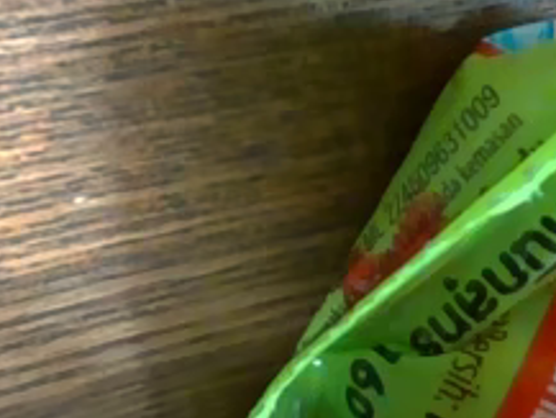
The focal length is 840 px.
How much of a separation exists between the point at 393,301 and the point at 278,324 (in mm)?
15

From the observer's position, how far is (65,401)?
80 millimetres

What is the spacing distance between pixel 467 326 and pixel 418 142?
0.059ft

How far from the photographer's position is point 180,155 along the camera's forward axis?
0.240 feet

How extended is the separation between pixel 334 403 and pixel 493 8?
40 mm

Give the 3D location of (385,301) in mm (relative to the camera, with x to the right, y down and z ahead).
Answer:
(10, 8, 75)

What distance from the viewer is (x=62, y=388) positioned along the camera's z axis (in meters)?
0.079

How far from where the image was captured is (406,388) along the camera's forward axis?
0.257 ft

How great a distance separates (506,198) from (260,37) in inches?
0.97

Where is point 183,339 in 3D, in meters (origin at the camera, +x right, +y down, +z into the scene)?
(-0.009, 0.013, 0.082)

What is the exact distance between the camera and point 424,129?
0.080 meters

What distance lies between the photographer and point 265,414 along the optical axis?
8.0 cm

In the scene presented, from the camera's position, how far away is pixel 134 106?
7.0cm

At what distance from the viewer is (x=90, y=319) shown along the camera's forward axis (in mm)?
77

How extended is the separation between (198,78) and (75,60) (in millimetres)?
10

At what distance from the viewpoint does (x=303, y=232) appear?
0.082 metres

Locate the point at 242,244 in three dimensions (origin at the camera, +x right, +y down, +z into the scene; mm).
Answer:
(-3, 4, 80)
